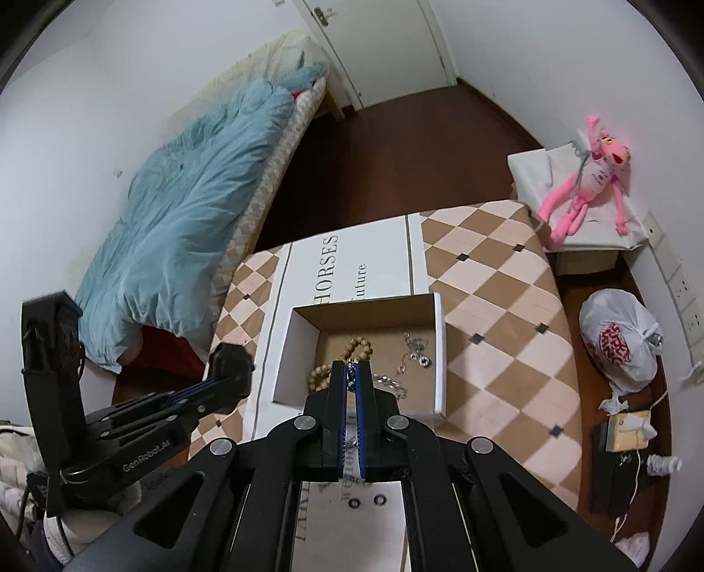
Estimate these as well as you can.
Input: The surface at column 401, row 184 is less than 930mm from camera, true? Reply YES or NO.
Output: NO
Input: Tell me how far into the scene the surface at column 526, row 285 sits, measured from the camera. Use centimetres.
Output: 29.0
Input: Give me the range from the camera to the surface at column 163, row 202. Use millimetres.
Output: 906
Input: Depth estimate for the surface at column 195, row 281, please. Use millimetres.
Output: 497
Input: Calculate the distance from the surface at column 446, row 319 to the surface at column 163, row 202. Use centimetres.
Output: 117.6
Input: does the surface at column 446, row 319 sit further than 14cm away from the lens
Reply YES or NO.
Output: YES
